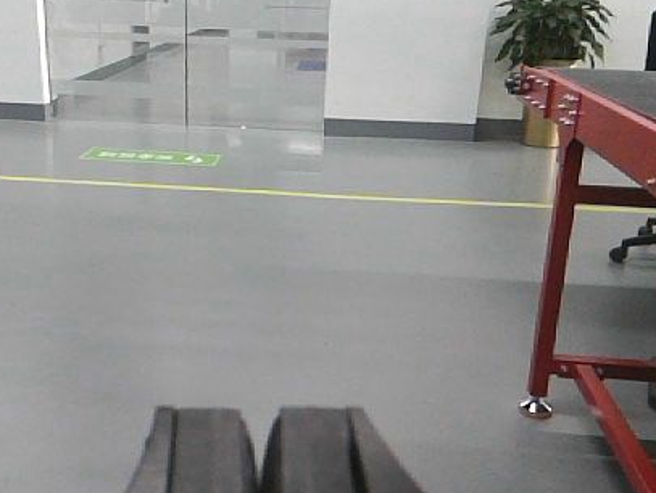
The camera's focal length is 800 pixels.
Locate the red table and estimate the distance from the camera (feet). Answer in JSON.
Answer:
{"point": [632, 131], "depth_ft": 5}
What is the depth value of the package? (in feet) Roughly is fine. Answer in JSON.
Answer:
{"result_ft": null}
